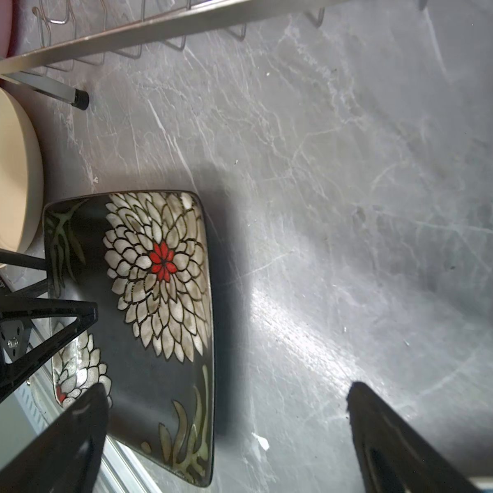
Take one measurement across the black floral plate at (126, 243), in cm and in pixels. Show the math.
Physical size ≈ 20.2 cm
Opposite edges: (122, 193), (140, 452)
Apparent size = √((140 - 122)² + (452 - 193)²) = 260 px
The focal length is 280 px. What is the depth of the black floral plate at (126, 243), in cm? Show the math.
Depth = focal length · physical size / apparent size = 280 · 20.2 / 260 = 21.8 cm
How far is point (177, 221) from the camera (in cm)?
19.8
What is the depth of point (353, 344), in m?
0.156
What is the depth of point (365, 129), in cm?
14.6
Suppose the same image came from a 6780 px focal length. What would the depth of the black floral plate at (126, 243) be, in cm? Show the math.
Depth = focal length · physical size / apparent size = 6780 · 20.2 / 260 = 526.8 cm
